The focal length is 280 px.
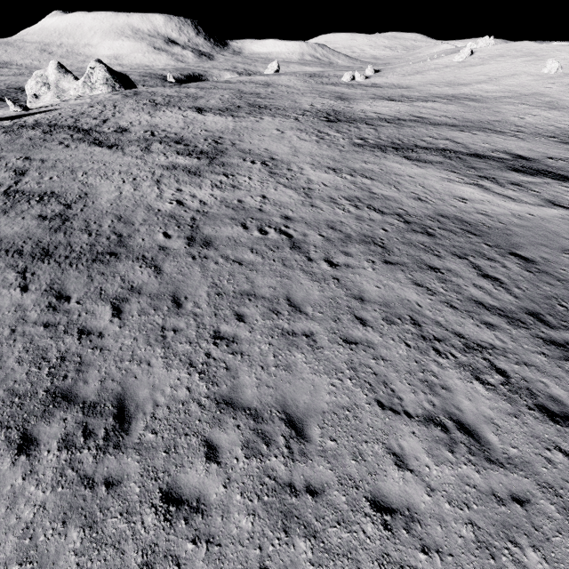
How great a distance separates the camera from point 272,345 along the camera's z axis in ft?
28.2

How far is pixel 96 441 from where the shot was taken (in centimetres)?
639

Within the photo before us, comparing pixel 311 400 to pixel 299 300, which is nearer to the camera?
pixel 311 400

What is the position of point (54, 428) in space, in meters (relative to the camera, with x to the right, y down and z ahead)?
(-5.32, 3.34, 6.58)

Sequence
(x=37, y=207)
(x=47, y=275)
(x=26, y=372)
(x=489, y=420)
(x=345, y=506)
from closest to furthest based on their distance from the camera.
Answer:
(x=345, y=506) → (x=489, y=420) → (x=26, y=372) → (x=47, y=275) → (x=37, y=207)

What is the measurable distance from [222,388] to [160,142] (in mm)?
27432

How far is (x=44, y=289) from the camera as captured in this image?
10.4m

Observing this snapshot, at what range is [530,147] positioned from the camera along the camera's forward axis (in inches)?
1133

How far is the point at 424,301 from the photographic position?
10.3 m

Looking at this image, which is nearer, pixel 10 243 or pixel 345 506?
pixel 345 506

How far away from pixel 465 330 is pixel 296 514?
7.39m

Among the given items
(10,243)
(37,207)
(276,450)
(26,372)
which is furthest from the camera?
(37,207)

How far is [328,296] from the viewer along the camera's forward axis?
34.1ft

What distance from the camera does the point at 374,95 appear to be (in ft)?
190

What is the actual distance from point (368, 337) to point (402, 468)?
364 centimetres

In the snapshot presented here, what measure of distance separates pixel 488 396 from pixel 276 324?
6.11 metres

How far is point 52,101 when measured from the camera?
2227 inches

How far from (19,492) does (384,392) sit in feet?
26.9

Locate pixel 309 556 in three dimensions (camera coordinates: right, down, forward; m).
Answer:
(0.45, 4.77, 5.00)

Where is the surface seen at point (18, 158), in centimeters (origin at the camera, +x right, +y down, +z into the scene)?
(-2071, -978, 2212)

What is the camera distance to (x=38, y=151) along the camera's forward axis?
78.1 feet

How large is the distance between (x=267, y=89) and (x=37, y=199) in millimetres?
64612

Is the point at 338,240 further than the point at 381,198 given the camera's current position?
No
